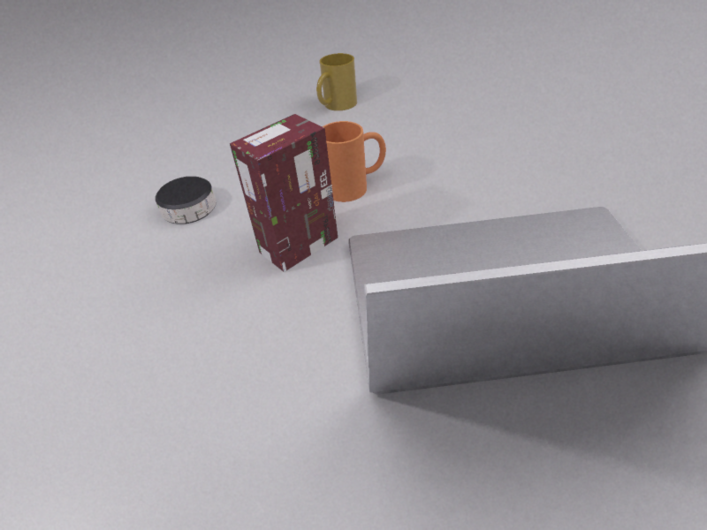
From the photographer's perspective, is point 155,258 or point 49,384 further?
point 155,258

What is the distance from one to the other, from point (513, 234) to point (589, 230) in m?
0.10

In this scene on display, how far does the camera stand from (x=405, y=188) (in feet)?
2.46

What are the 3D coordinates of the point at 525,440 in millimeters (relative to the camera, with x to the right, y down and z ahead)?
(158, 162, 444)

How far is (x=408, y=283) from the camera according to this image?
0.961 feet

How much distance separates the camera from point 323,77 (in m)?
0.91

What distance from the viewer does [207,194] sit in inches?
28.36

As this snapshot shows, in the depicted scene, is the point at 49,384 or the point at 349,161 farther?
the point at 349,161

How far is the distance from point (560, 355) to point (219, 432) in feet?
1.09

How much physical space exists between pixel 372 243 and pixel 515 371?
0.831ft

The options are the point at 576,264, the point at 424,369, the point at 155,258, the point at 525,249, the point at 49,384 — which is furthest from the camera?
the point at 155,258

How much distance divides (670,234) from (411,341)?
466mm

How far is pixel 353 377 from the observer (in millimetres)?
506

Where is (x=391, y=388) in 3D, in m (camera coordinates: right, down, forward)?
(0.038, 0.122, 0.478)

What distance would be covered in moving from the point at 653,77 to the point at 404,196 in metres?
0.64

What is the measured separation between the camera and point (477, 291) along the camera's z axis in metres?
0.30

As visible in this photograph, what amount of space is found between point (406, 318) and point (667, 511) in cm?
28.2

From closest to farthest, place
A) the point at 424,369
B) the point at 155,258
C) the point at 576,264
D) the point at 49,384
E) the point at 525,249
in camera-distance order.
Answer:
the point at 576,264, the point at 424,369, the point at 49,384, the point at 525,249, the point at 155,258

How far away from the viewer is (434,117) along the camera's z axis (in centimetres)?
91.4

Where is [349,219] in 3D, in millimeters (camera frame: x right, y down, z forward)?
(-6, -67, 704)

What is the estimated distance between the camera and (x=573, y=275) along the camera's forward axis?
0.983 ft

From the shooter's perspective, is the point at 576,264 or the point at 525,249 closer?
the point at 576,264

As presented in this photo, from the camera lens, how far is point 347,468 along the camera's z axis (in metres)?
0.44
